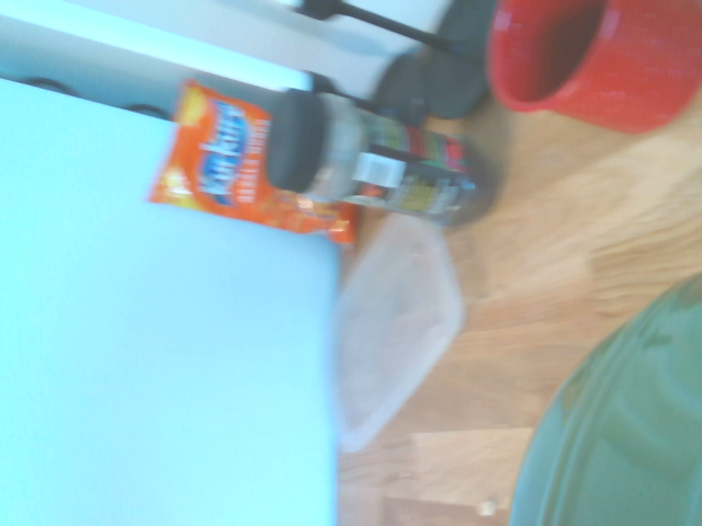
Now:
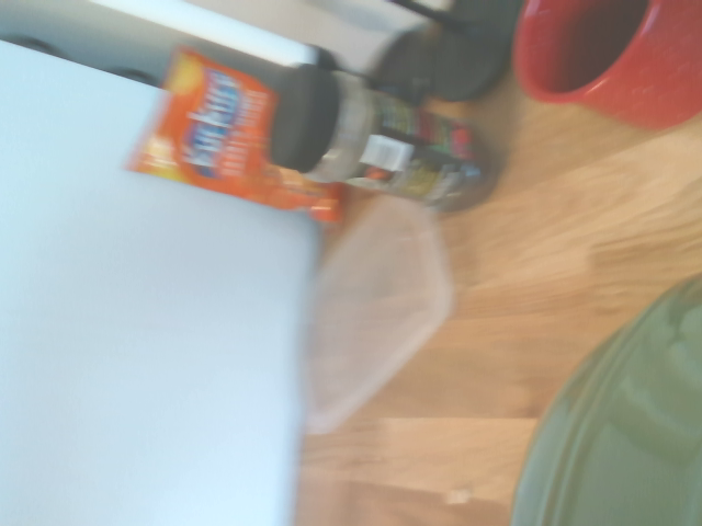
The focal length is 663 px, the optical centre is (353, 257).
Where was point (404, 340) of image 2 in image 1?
[423, 355]
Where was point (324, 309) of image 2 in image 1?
[348, 329]
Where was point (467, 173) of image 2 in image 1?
[463, 187]
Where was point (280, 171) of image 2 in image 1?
[289, 195]
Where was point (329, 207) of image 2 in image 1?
[342, 228]
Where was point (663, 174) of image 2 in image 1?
[651, 175]
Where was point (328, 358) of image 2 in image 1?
[355, 377]
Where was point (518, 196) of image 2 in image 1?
[517, 205]
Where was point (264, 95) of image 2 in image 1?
[268, 123]
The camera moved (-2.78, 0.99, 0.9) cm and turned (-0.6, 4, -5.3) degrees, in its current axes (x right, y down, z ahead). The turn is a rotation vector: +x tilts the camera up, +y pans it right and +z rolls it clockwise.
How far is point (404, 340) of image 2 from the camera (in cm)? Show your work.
In image 1: (423, 355)
Lens distortion: small
Corrected for the turn = (423, 355) rotated by (0.6, -4, 5.3) degrees = (368, 351)
Disparity in x = 368 - 404 = -36 px
Pixels from centre = 368 - 353 = 15 px
Depth = (focal length · move right - pixels from centre · move ahead) / disparity = (663 · (-2.78) - 15 · 0.9) / (-36) = (-1843.14 - 13.5) / (-36) = -1856.64 / (-36) = 51.6 cm
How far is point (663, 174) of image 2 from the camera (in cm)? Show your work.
In image 1: (651, 175)
Lens distortion: small
Corrected for the turn = (651, 175) rotated by (0.6, -4, 5.3) degrees = (604, 195)
Disparity in x = 604 - 663 = -59 px
Pixels from centre = 604 - 353 = 251 px
Depth = (focal length · move right - pixels from centre · move ahead) / disparity = (663 · (-2.78) - 251 · 0.9) / (-59) = (-1843.14 - 225.9) / (-59) = -2069.04 / (-59) = 35.1 cm
